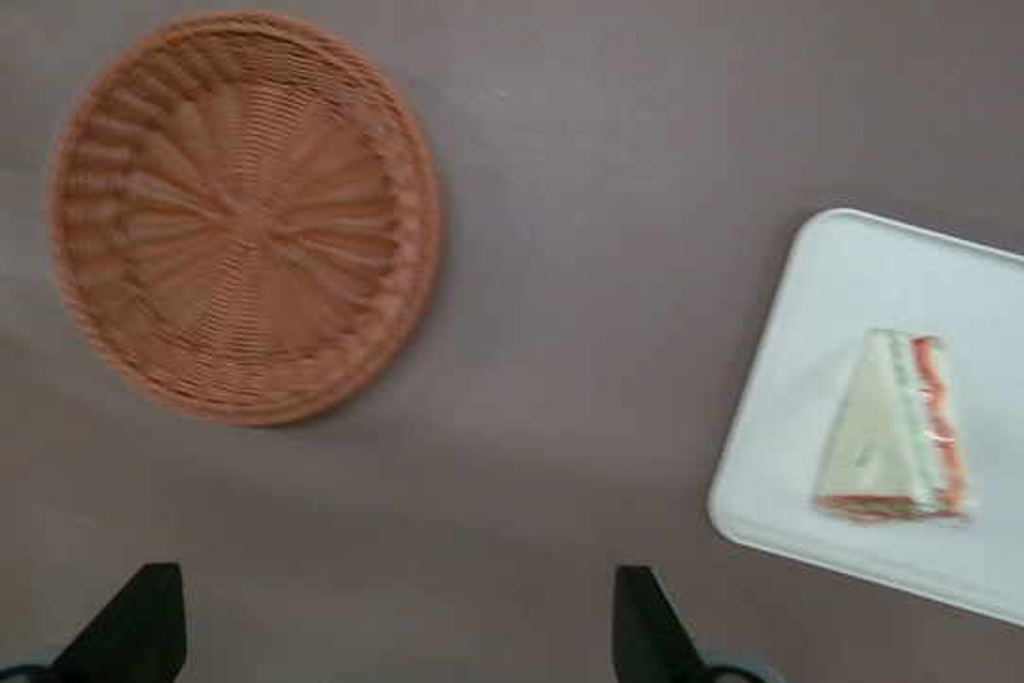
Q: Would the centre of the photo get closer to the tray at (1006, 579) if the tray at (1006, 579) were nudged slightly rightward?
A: No.
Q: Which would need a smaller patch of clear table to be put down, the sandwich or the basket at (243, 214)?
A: The sandwich.
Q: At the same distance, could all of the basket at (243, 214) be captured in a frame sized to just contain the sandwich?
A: No.
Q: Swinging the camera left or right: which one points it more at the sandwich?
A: Right.
